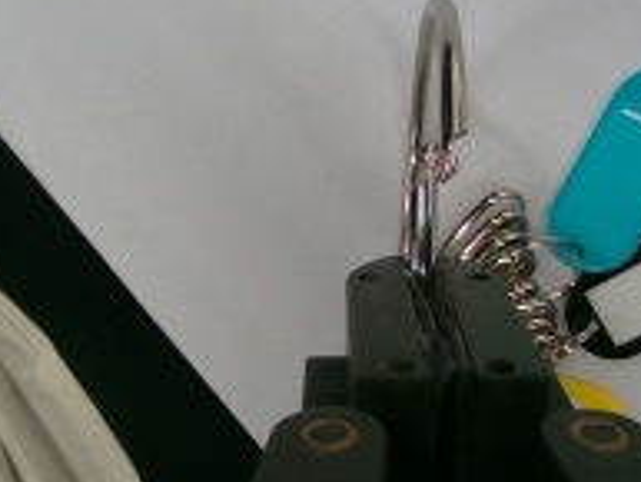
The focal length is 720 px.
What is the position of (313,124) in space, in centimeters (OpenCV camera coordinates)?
(-0.2, -3.0, 19.2)

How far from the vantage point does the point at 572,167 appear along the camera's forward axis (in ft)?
0.526

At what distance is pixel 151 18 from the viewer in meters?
0.210

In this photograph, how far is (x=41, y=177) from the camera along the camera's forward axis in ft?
0.765

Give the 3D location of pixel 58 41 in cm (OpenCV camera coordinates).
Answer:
(-7.9, -6.0, 22.4)

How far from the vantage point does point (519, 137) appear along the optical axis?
0.170 meters

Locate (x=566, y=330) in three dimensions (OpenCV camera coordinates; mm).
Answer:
(58, 21, 167)

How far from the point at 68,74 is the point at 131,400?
14.2cm

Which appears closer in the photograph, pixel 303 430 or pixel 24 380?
pixel 303 430

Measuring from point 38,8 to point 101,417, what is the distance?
17.0cm

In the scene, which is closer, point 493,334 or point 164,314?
point 493,334

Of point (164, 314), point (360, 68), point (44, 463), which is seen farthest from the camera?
point (44, 463)

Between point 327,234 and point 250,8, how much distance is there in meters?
0.064

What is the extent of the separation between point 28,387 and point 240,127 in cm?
19.0

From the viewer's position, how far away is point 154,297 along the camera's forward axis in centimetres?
21.8

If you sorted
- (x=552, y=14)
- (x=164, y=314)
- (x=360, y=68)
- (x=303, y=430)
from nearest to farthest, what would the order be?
(x=303, y=430)
(x=552, y=14)
(x=360, y=68)
(x=164, y=314)

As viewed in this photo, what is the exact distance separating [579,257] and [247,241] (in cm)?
9.0

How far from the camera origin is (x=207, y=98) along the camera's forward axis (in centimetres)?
20.5

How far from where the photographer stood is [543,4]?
16.6 cm

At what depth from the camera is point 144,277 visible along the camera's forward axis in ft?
0.720

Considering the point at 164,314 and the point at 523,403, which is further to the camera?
the point at 164,314

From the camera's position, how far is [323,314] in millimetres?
196

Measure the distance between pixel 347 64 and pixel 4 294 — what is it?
0.706ft
